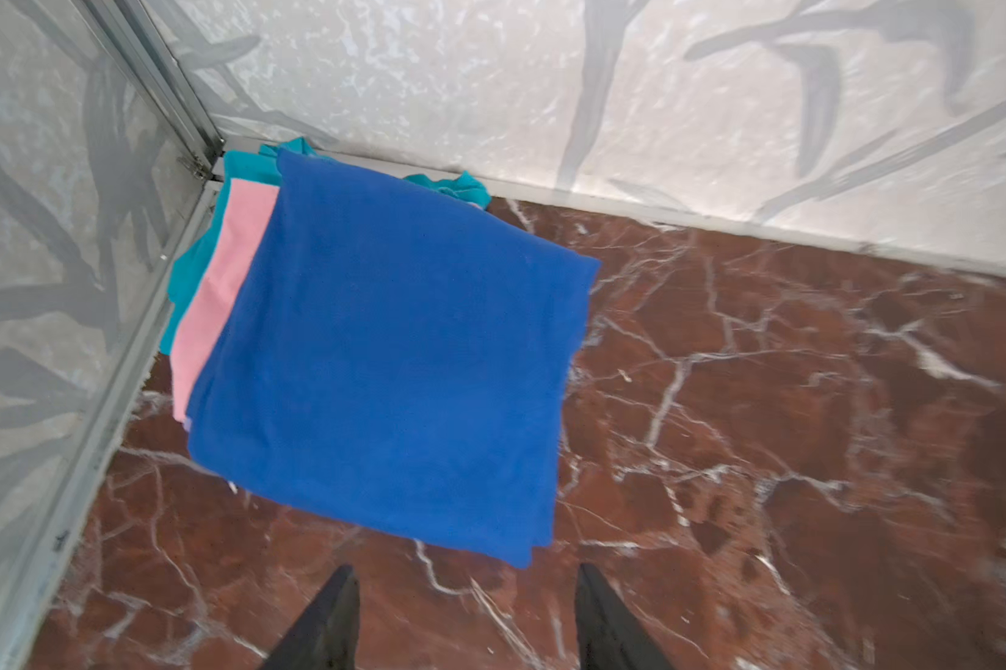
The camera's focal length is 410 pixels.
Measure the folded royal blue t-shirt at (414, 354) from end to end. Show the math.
Real size ≈ 31.7 cm
Edge pixels: (174, 303), (565, 386)
Size in pixels = √((565 − 174)² + (386 − 303)²) = 400 px
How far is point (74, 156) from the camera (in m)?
0.337
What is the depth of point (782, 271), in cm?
39.3
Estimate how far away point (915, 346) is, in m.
0.371
